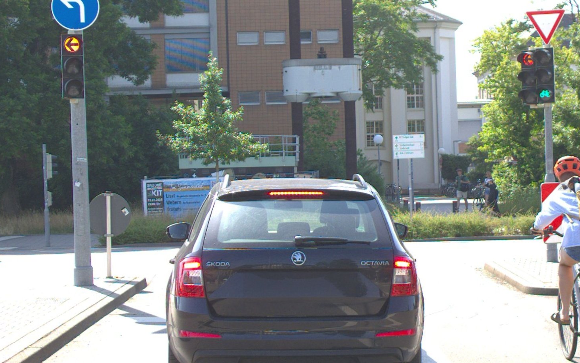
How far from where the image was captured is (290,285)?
8.57 m

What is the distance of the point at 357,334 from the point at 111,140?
4902cm

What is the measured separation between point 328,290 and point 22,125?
46862mm

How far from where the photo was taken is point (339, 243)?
8.51m

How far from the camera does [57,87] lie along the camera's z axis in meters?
57.1

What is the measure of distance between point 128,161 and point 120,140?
244 inches

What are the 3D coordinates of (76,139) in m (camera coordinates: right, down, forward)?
(-8.74, -1.68, 55.92)

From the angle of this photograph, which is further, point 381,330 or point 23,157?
point 23,157

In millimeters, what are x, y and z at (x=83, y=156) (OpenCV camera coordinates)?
(-8492, -995, 56348)

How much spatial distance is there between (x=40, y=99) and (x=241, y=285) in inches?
1876

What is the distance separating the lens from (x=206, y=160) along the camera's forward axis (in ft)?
183

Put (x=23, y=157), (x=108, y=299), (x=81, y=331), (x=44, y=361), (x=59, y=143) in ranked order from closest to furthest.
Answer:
(x=44, y=361), (x=81, y=331), (x=108, y=299), (x=59, y=143), (x=23, y=157)

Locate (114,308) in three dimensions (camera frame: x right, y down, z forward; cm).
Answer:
(-188, 135, 1469)

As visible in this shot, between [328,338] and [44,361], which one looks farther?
[44,361]

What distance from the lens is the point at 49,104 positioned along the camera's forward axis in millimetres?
55694

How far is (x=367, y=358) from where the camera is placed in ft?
27.7

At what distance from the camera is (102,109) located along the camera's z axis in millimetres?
57231

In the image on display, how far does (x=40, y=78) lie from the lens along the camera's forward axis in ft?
185

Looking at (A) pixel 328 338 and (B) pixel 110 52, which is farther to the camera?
(B) pixel 110 52

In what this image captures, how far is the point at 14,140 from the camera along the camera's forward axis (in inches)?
2374

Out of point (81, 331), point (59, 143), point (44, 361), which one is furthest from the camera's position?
point (59, 143)

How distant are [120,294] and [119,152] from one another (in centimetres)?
4256

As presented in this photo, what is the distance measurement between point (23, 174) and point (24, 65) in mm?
5912
